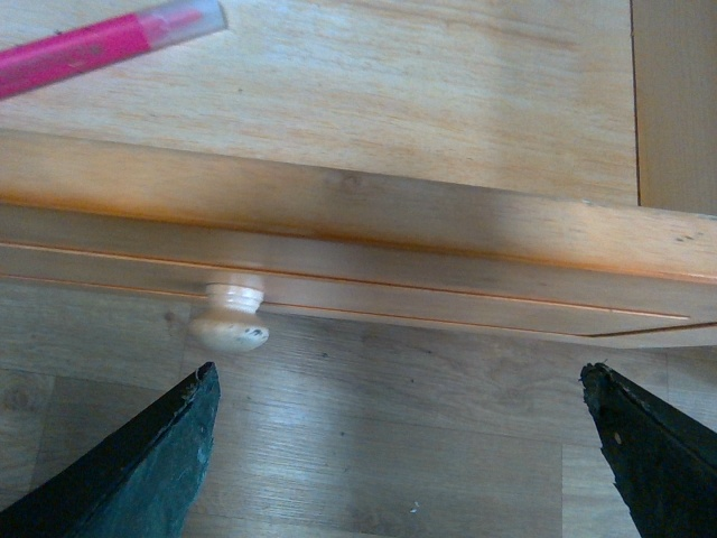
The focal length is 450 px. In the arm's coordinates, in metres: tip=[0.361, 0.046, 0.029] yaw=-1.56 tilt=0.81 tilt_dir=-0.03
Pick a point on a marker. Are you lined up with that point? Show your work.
Marker: at (53, 58)
Spot straight below the gripper: (346, 397)
Offset right in the image ≈ -0.132 m
Offset up in the image ≈ 0.125 m
Image right, in the arm's axes = (cos(yaw), sin(yaw)) = (cos(-1.56), sin(-1.56)) = (0.011, -1.000)
Image up, in the arm's axes = (-sin(yaw), cos(yaw)) = (1.000, 0.011)
Move = offset right · image right + offset up · image up = -0.132 · (0.011, -1.000) + 0.125 · (1.000, 0.011) = (0.124, 0.133) m
New position = tip + move = (0.361, 0.046) + (0.124, 0.133) = (0.485, 0.179) m
Length of the move = √(0.124² + 0.133²) = 0.182 m
Lined up (within 0.02 m)? 0.182 ≥ 0.02, so no
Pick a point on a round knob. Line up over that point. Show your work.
Round knob: at (230, 327)
Spot straight below the gripper: (346, 397)
Offset right in the image ≈ -0.045 m
Offset up in the image ≈ 0.014 m
Image right, in the arm's axes = (cos(yaw), sin(yaw)) = (cos(-1.56), sin(-1.56)) = (0.011, -1.000)
Image up, in the arm's axes = (-sin(yaw), cos(yaw)) = (1.000, 0.011)
Move = offset right · image right + offset up · image up = -0.045 · (0.011, -1.000) + 0.014 · (1.000, 0.011) = (0.014, 0.045) m
New position = tip + move = (0.361, 0.046) + (0.014, 0.045) = (0.375, 0.091) m
Length of the move = √(0.014² + 0.045²) = 0.047 m
Already lined up (within 0.02 m)? 0.047 ≥ 0.02, so no
